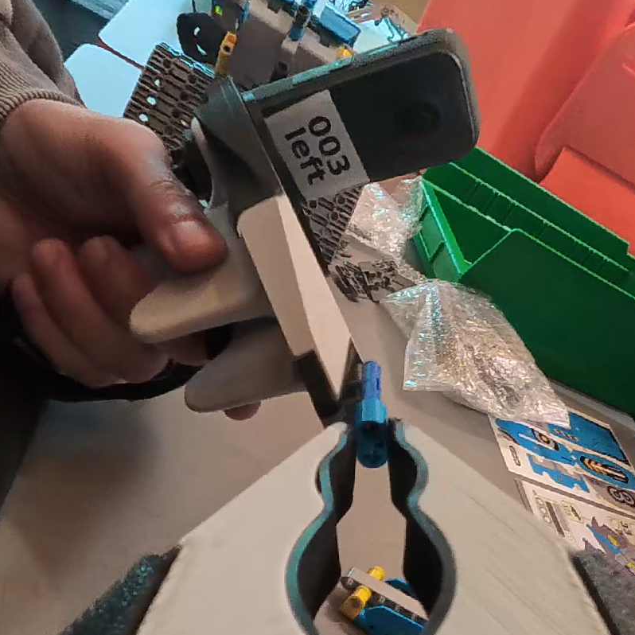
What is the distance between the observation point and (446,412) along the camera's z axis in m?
0.448

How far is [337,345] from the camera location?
17.1 centimetres

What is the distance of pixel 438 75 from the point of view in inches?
10.57

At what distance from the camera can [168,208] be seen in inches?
8.43

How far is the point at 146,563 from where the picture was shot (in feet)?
0.293

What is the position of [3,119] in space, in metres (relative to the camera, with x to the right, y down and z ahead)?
(-0.105, -0.061, 0.258)

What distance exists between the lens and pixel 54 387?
0.909ft

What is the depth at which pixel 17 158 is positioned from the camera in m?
0.256

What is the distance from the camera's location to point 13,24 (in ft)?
0.986

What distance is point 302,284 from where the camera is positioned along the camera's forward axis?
0.176 meters
